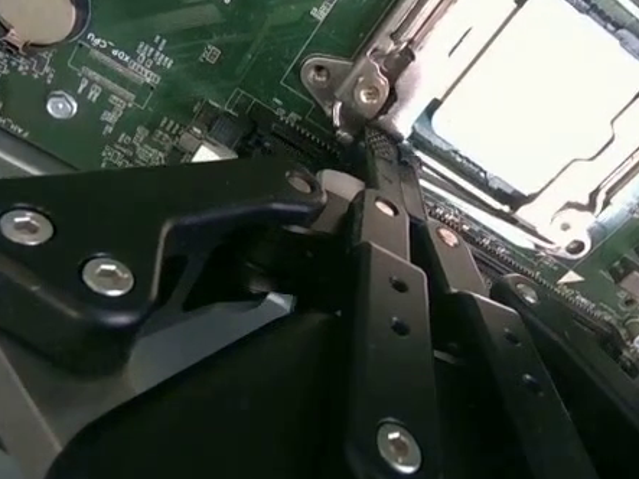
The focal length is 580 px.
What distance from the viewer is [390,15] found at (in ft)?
0.438

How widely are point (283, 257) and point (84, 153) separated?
0.274ft

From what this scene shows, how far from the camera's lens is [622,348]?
0.605ft

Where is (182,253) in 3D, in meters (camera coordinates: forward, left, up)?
(0.092, 0.022, -0.002)

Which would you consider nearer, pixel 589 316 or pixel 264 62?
pixel 264 62

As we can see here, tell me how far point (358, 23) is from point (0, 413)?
111 millimetres

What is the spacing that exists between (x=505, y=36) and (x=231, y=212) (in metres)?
0.081

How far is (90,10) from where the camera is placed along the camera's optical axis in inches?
5.46

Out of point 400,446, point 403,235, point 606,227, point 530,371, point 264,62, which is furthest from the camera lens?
point 606,227

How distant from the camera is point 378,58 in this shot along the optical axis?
13.7cm

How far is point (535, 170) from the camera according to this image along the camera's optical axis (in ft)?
0.495

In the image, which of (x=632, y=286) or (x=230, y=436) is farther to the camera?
(x=632, y=286)

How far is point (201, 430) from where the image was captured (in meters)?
0.064

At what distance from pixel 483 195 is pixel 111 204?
0.351 feet

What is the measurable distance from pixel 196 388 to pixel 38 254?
0.025m

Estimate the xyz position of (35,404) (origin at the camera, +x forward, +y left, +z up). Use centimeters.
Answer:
(6.6, 3.2, -1.8)

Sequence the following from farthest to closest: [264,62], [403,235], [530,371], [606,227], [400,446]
[606,227]
[264,62]
[403,235]
[530,371]
[400,446]

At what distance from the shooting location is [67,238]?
0.243 ft

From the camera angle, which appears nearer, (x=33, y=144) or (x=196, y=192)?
(x=196, y=192)

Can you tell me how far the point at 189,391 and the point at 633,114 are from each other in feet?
0.428

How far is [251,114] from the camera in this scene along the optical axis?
14.7cm

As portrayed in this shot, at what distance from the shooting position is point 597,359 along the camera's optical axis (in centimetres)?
10.4

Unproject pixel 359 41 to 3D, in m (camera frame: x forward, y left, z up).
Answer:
(0.140, -0.010, 0.050)
